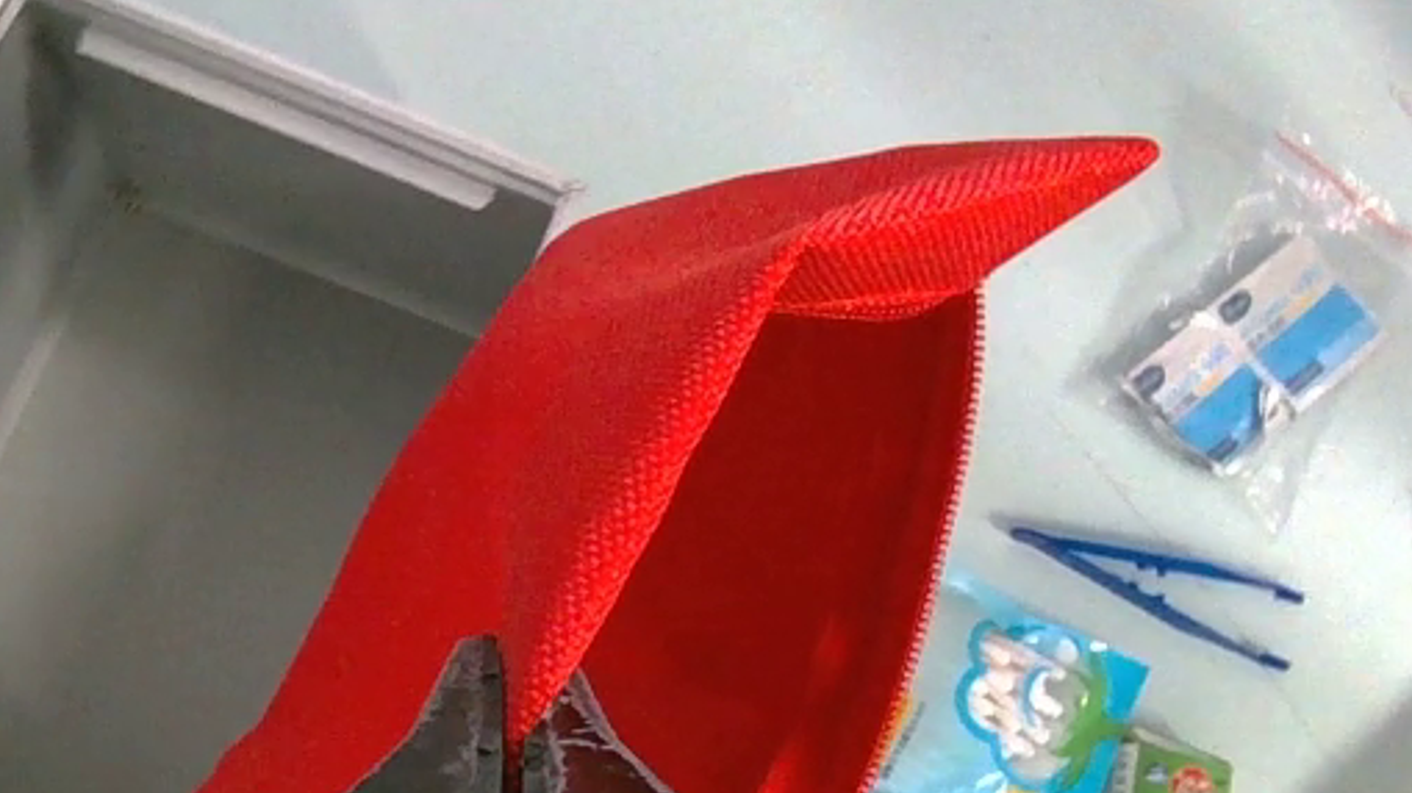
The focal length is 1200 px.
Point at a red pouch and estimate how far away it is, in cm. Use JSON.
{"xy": [600, 517], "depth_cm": 11.8}
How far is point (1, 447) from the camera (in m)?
0.387
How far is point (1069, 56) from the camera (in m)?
0.459
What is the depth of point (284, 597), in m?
0.388
